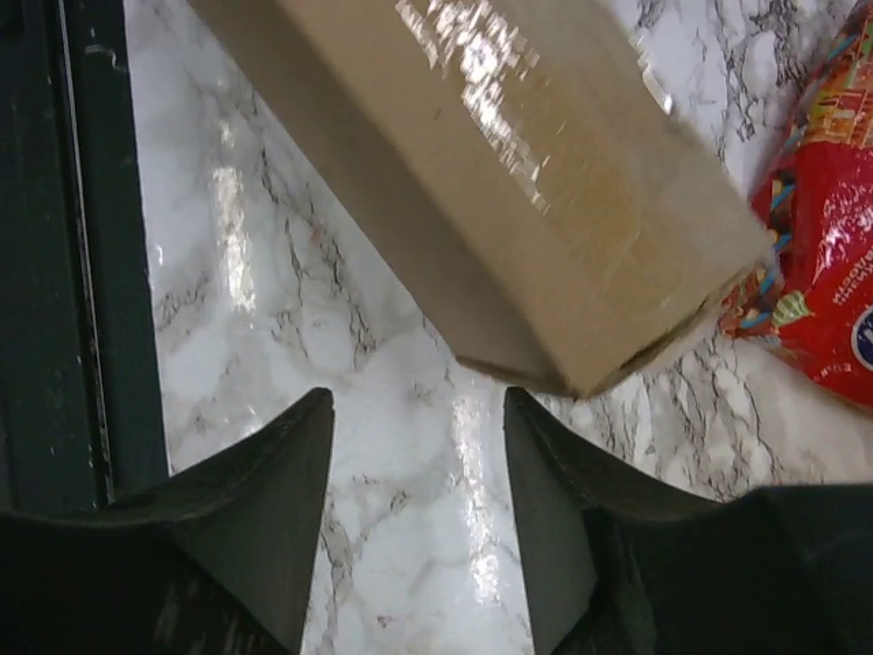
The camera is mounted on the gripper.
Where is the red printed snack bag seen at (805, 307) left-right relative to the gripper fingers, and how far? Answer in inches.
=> right: 7.8 inches
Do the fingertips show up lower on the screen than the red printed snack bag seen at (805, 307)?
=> yes
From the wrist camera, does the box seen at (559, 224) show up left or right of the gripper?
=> right
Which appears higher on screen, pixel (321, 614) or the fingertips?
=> the fingertips
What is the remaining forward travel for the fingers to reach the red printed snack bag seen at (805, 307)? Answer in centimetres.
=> 10.4 centimetres
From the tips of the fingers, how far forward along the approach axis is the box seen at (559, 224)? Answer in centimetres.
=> 1.6 centimetres
